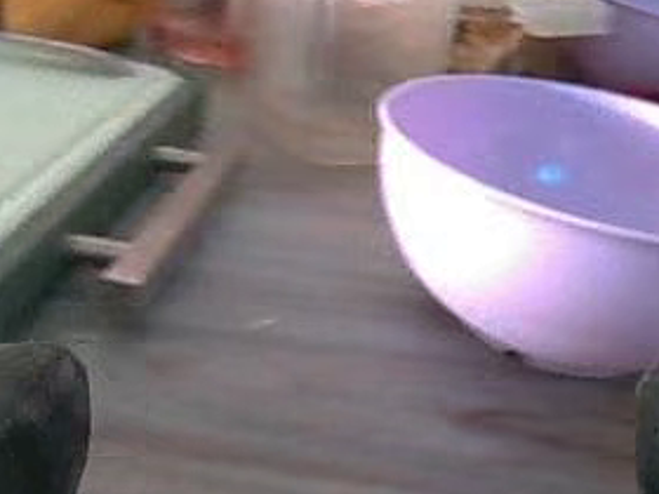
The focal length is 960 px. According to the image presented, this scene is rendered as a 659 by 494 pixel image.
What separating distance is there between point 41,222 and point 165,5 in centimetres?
28.7

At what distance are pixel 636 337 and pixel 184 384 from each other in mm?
120

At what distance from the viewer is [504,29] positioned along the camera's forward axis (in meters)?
0.493

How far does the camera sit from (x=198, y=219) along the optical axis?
0.325 meters

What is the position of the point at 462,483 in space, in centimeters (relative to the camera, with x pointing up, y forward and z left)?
(-5.9, 23.3, -3.3)

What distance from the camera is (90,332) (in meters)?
0.267

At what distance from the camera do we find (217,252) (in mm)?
326

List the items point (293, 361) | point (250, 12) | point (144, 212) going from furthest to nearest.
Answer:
point (250, 12) > point (144, 212) > point (293, 361)

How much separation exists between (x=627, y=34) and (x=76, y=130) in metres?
0.351

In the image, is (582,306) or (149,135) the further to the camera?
(149,135)

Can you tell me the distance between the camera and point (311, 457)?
233mm

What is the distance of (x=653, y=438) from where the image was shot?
3.76 inches

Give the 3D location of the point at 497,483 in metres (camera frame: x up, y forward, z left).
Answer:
(-0.060, 0.235, -0.042)

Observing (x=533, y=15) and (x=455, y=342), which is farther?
(x=533, y=15)

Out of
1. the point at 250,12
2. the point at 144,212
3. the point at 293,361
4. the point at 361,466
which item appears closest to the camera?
the point at 361,466

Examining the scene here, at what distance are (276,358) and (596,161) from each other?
0.145 m

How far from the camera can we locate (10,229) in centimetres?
27.3

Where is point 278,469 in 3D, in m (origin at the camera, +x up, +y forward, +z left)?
(-0.054, 0.227, 0.012)

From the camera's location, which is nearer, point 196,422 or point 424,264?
point 196,422

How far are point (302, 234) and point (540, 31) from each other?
0.204 meters

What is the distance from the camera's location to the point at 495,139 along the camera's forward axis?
0.340 metres

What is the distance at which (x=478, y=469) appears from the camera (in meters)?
0.239

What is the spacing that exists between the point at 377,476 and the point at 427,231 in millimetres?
71
